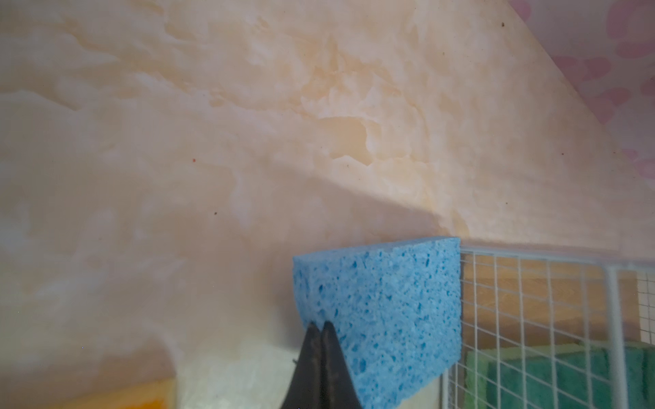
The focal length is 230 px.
How far do you reckon the spot at pixel 84,365 is from the spot at pixel 429,154?
[A] 454 mm
[B] 221 mm
Answer: B
How far do you reckon the spot at pixel 128,202 is from the spot at pixel 371,122?
[A] 74 mm
[B] 143 mm
[C] 39 mm
Answer: B
How far do you reckon the spot at pixel 65,196 is from the spot at pixel 68,122?
Answer: 30 mm
Guess how far the spot at pixel 84,365 is from the lens.
[A] 29 mm
[B] 52 mm
[C] 16 mm
[D] 94 mm
Answer: D
is the spot at pixel 128,202 nearer to camera compared to the spot at pixel 371,122
[A] Yes
[B] No
Answer: A
